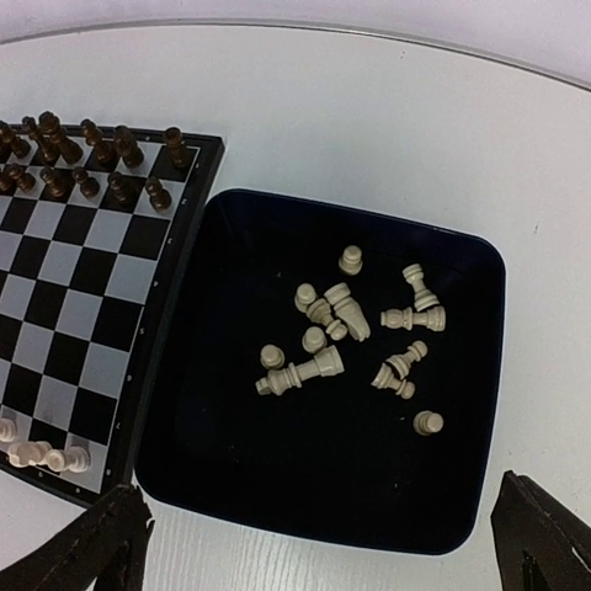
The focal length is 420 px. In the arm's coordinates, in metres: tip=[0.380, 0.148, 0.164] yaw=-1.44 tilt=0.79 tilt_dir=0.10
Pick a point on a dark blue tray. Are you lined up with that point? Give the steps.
Dark blue tray: at (325, 462)
Spot straight below the gripper: (314, 464)
Offset right in the image ~ 0.006 m
Offset up in the image ~ 0.001 m
Image right, in the arm's axes = (cos(yaw), sin(yaw)) = (cos(-1.44), sin(-1.44)) = (0.130, -0.991)
Image up, in the arm's axes = (-sin(yaw), cos(yaw)) = (0.991, 0.130)
Move = offset right * image right + offset up * image up = 0.006 * (0.130, -0.991) + 0.001 * (0.991, 0.130) = (0.002, -0.006) m
Goal = tip + move = (0.380, 0.148) + (0.002, -0.006) = (0.382, 0.142) m
Distance to move = sqrt(0.002**2 + (-0.006)**2) = 0.006 m
Lined up (within 0.02 m)? 0.006 < 0.02, so yes
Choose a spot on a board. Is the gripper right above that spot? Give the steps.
Board: at (54, 289)
Spot straight below the gripper: (314, 464)
Offset right in the image ~ -0.187 m
Offset up in the image ~ 0.110 m
Image right, in the arm's axes = (cos(yaw), sin(yaw)) = (cos(-1.44), sin(-1.44)) = (0.130, -0.991)
Image up, in the arm's axes = (-sin(yaw), cos(yaw)) = (0.991, 0.130)
Move = offset right * image right + offset up * image up = -0.187 * (0.130, -0.991) + 0.110 * (0.991, 0.130) = (0.085, 0.200) m
Goal = tip + move = (0.380, 0.148) + (0.085, 0.200) = (0.465, 0.348) m
Distance to move = sqrt(0.085**2 + 0.200**2) = 0.217 m
Lined up (within 0.02 m)? 0.217 >= 0.02, so no
